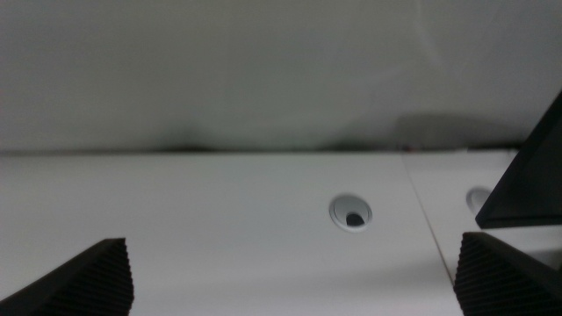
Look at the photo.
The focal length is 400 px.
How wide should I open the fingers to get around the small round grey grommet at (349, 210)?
2.2 inches.

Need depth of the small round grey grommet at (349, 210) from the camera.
20.4 inches.

